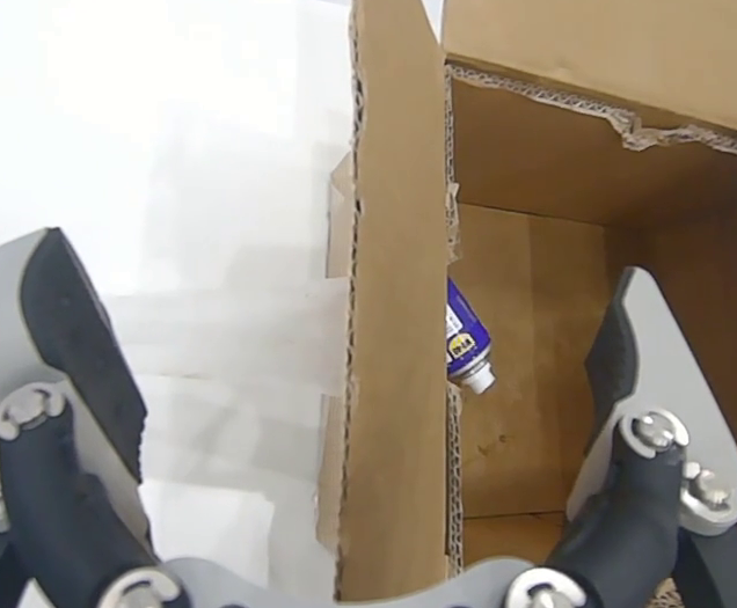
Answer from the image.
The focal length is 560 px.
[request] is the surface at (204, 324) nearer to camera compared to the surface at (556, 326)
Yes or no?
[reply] yes
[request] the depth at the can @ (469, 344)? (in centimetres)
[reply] 35.0
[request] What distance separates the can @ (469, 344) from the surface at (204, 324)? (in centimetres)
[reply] 16.4
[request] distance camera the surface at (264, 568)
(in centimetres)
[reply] 33.7
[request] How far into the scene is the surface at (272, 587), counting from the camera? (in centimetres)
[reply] 33.8
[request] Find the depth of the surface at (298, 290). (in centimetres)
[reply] 36.7
